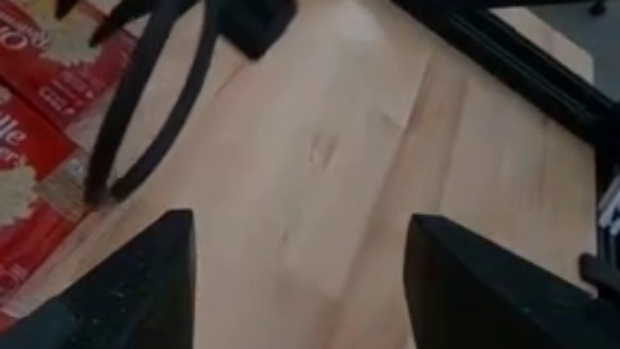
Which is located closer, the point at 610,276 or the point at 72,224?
the point at 72,224

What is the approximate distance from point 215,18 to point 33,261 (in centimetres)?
15.0

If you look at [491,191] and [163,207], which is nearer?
[163,207]

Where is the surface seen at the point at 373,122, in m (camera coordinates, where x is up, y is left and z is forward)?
(0.042, -0.049, 0.564)

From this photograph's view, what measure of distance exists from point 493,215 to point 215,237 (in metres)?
0.259

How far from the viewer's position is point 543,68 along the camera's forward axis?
2.442 feet

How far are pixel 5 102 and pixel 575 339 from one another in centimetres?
35.9

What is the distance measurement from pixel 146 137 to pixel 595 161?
19.07 inches

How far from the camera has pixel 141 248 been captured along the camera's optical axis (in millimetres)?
89

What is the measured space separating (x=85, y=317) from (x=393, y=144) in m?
0.500

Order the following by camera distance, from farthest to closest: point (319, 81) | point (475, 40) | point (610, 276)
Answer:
1. point (475, 40)
2. point (610, 276)
3. point (319, 81)

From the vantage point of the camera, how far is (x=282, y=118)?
0.508 m

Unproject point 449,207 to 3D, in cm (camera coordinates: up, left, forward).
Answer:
(-2.4, -10.5, 55.2)

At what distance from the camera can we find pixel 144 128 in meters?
0.428

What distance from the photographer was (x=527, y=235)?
0.588 metres

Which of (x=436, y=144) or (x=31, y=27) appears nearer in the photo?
(x=31, y=27)

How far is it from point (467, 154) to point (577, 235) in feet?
0.392

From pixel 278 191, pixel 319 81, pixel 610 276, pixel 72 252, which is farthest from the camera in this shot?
pixel 610 276

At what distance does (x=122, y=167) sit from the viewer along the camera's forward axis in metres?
0.402

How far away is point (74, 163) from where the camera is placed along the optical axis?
0.376 metres

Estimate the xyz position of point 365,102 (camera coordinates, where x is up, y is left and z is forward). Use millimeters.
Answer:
(59, -43, 574)

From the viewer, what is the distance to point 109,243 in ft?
1.221

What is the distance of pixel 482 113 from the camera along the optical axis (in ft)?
2.166
